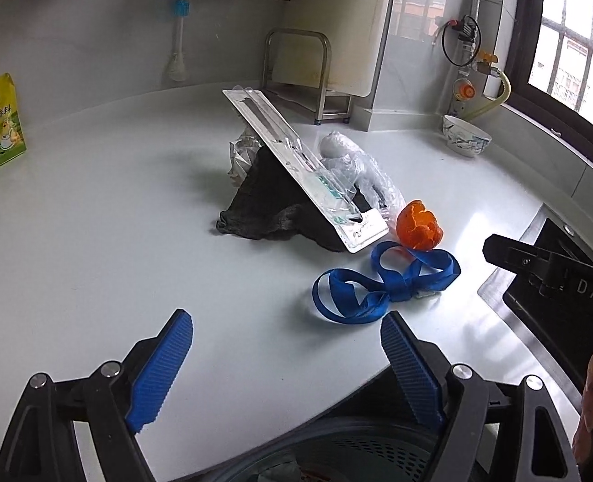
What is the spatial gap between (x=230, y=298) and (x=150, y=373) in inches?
4.41

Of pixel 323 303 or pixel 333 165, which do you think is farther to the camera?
pixel 333 165

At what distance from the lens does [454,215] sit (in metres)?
0.31

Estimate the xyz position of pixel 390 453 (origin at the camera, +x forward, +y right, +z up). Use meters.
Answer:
(0.211, 0.096, -0.214)

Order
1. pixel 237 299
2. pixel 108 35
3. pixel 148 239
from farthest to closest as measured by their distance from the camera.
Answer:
1. pixel 108 35
2. pixel 148 239
3. pixel 237 299

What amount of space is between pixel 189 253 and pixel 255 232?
5.6cm

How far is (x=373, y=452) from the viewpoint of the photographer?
222 mm

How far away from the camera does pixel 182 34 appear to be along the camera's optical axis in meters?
0.40

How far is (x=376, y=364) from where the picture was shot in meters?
0.16

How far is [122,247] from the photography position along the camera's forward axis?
20.2 centimetres

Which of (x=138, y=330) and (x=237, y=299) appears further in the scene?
(x=237, y=299)

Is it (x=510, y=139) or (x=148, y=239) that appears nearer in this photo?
(x=148, y=239)

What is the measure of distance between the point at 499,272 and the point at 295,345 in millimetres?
232

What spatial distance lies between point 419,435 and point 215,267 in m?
0.22

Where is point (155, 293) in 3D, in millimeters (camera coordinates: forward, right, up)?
(176, -98, -37)

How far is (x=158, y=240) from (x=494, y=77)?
79.5cm

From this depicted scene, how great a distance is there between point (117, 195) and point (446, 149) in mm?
574

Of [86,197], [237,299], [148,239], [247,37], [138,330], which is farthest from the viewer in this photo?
[247,37]

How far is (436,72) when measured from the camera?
491 millimetres

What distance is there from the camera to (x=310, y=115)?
47.6 centimetres

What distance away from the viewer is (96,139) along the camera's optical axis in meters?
0.36

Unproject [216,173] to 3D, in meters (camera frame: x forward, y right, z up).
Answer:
(0.302, -0.091, 0.077)

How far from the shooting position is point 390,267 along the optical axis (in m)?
0.23
